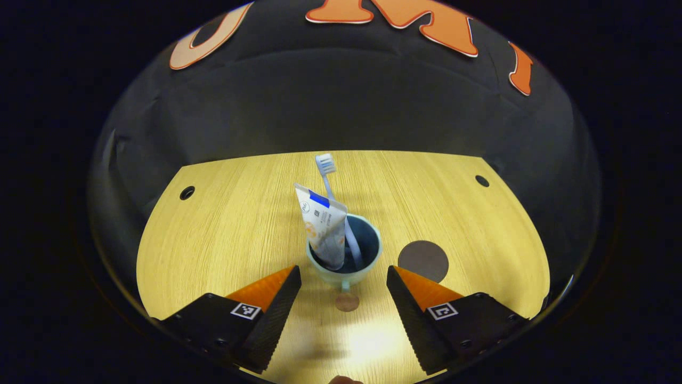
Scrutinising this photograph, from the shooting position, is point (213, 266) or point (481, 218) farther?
point (481, 218)

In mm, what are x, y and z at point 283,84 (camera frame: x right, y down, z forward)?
(-121, -263, 270)

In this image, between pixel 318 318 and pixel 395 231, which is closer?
pixel 318 318

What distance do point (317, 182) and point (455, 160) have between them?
0.506 meters

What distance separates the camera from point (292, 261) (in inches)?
10.25

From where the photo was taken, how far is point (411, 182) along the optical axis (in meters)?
0.412

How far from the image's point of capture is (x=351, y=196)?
1.217 ft

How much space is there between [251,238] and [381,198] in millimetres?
286

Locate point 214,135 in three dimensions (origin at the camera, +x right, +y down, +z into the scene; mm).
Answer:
(-353, -191, 352)

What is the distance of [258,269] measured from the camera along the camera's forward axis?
9.50 inches

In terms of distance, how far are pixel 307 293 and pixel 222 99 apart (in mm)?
487

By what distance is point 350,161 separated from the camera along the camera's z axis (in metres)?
0.455

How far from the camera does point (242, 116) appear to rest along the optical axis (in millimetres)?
323

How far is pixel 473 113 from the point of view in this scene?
1.037ft

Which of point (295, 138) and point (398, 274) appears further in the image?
point (295, 138)

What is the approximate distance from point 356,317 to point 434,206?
313 millimetres

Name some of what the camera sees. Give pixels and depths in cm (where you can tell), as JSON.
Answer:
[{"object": "dark round coaster", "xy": [423, 260], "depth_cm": 26.0}, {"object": "wooden desktop", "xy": [229, 224], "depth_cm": 30.0}, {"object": "toothpaste tube", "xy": [323, 226], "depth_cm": 13.6}, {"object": "round wooden knob", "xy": [347, 302]}, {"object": "toothbrush", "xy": [325, 164]}, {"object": "pale blue cup", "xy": [346, 272]}]

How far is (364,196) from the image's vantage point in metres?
0.374
